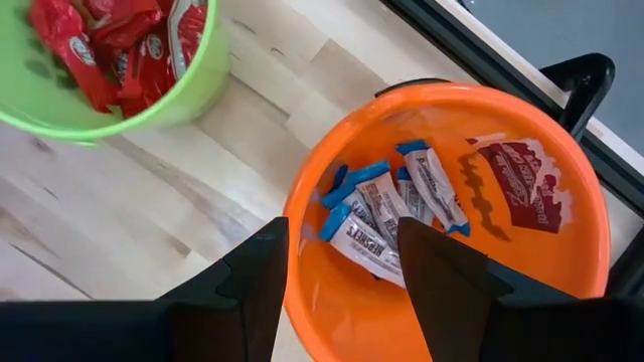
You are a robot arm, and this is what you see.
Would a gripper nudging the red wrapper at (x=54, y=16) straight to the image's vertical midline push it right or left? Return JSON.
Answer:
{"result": "right"}
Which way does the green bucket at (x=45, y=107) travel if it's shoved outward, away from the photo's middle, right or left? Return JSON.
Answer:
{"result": "left"}
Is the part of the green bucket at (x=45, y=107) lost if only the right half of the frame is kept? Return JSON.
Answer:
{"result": "yes"}
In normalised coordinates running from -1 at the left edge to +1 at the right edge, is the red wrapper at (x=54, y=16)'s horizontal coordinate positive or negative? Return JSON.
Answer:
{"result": "negative"}
